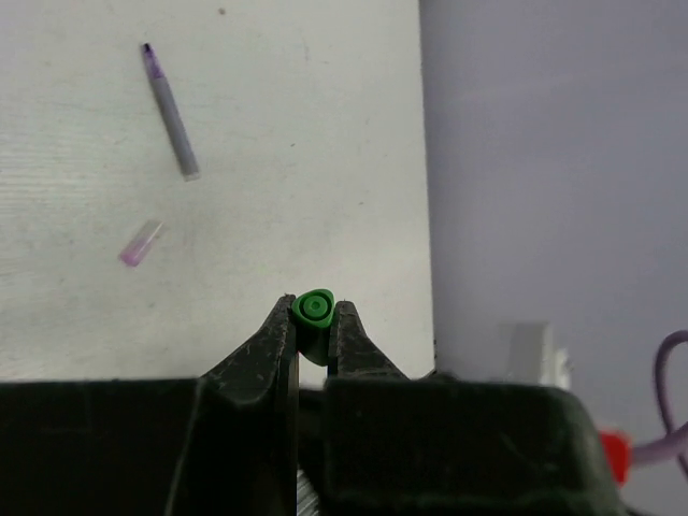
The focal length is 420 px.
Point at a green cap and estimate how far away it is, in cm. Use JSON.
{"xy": [314, 306], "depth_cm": 12.8}
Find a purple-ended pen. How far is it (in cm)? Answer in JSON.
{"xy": [158, 83], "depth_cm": 32.2}
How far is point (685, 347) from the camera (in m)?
0.576
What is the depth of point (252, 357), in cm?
9.2
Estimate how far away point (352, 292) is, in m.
0.544
